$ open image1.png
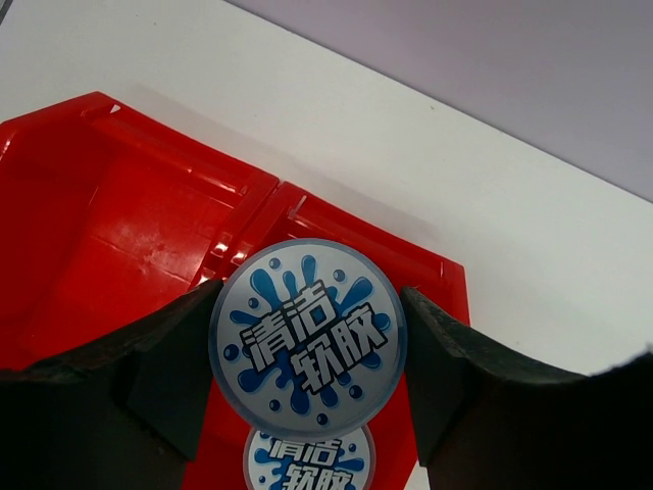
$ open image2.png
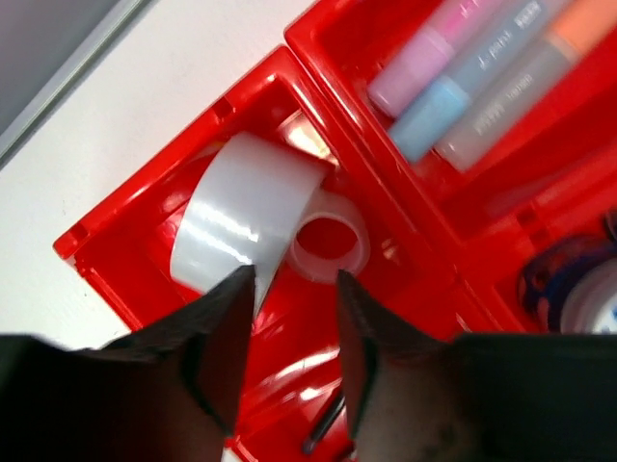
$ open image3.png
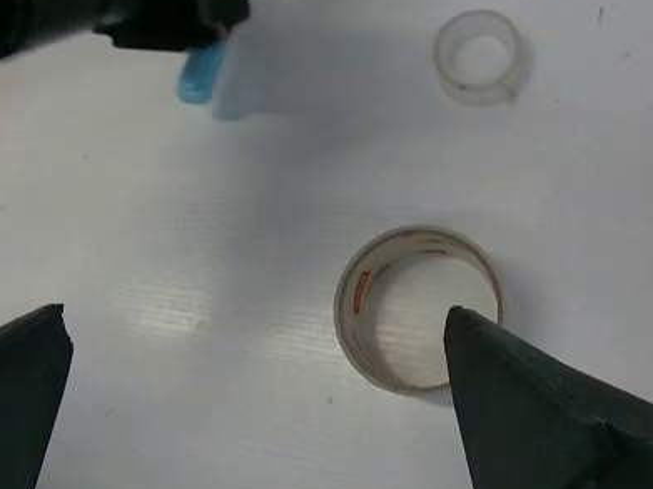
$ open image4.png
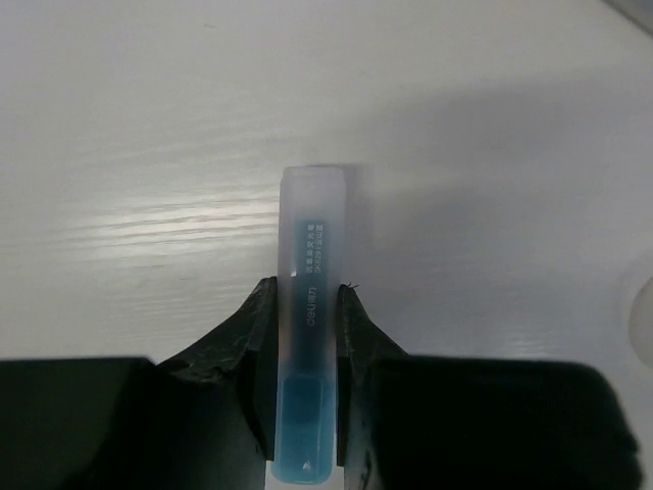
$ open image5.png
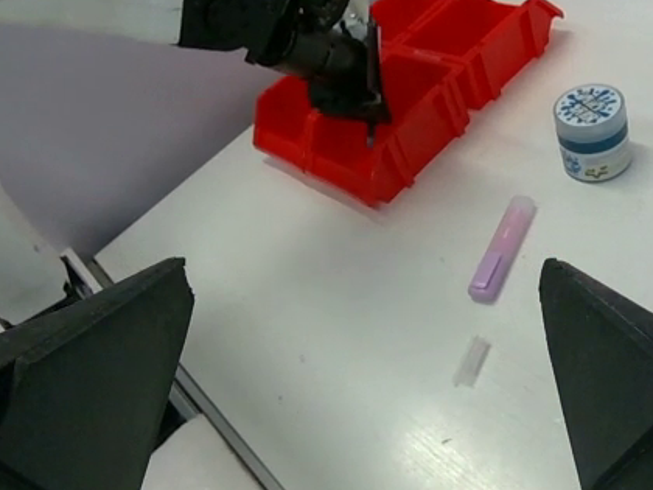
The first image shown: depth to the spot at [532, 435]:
55 mm.
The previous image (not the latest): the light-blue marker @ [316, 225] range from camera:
148 mm.
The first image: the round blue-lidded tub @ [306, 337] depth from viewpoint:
122 mm.
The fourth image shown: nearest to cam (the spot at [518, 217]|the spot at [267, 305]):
The spot at [267, 305].
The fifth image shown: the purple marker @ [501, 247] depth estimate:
541 mm.
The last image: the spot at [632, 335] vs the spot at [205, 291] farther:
The spot at [205, 291].
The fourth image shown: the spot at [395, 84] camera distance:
158 mm.
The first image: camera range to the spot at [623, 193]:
277 mm.
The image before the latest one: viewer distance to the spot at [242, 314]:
109 mm.
